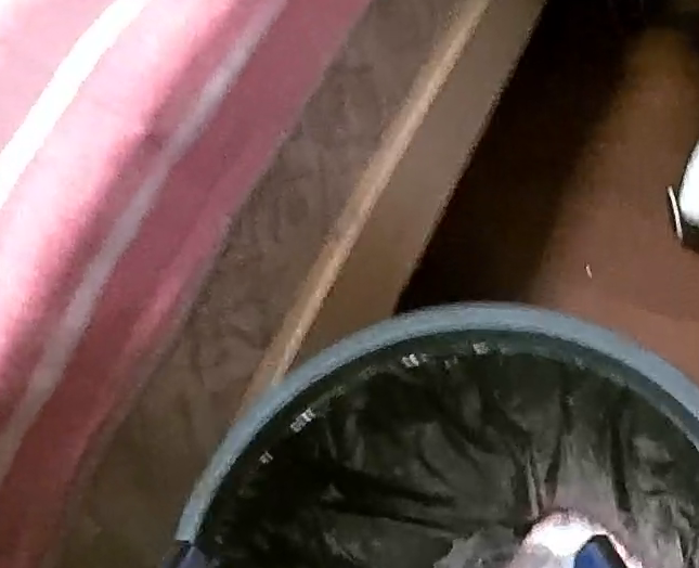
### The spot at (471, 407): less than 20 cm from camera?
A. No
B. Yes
A

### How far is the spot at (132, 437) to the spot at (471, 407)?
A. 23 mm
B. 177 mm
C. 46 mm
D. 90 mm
B

